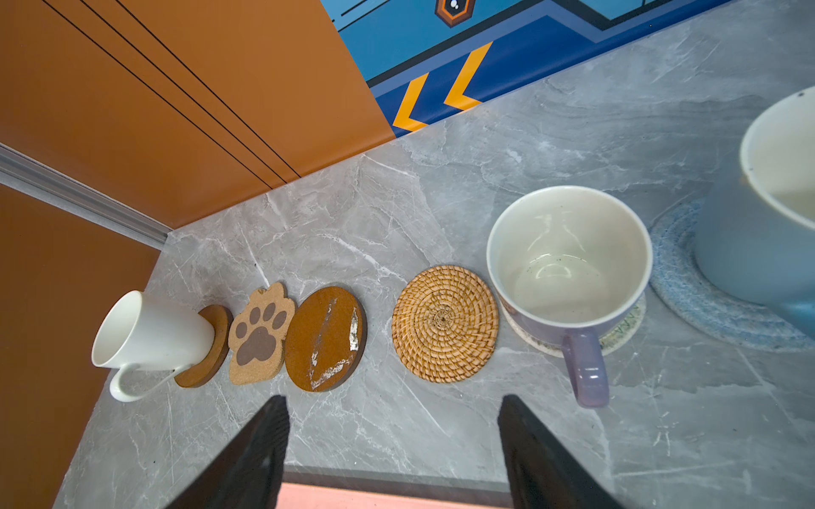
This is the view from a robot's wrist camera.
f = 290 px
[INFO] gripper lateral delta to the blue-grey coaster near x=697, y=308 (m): 0.212 to the right
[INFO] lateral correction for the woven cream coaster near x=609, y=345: right
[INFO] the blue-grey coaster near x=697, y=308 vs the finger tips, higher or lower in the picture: higher
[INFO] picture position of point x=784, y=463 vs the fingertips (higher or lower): lower
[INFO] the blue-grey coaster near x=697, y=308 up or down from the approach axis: down
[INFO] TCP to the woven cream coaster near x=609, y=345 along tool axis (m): 0.096
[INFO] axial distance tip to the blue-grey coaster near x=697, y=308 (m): 0.096
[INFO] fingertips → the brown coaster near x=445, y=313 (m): 0.191
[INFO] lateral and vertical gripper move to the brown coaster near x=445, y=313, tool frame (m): 0.050 to the right, then 0.093 down
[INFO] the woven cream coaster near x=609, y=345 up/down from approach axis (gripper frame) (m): 0.070 down
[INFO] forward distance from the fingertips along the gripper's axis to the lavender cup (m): 0.150
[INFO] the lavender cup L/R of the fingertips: right
